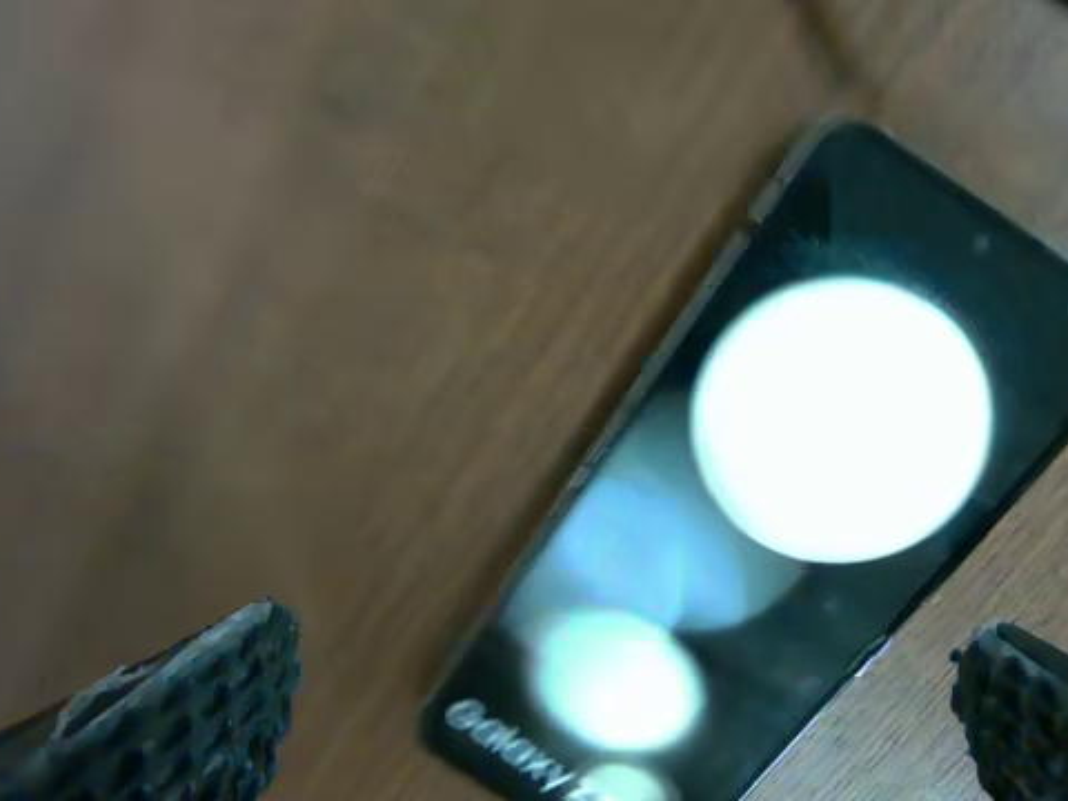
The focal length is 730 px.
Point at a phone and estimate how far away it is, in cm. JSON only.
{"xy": [895, 352], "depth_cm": 14.3}
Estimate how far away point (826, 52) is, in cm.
14.0
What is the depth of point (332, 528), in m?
0.179
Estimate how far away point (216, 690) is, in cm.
7.9
